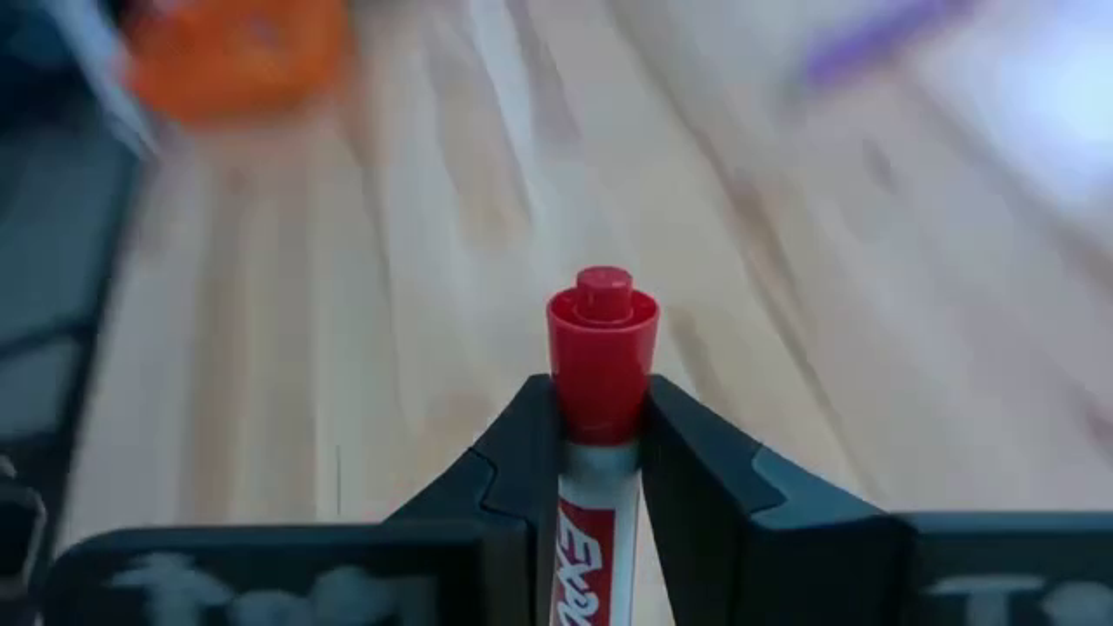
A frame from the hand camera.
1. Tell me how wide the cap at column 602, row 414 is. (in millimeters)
17 millimeters
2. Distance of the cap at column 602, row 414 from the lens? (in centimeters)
9.3 centimeters
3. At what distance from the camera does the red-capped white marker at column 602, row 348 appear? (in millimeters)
88 millimeters
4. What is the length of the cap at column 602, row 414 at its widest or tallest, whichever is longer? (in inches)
1.2 inches
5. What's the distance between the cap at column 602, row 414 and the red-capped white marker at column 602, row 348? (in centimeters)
1.2 centimeters
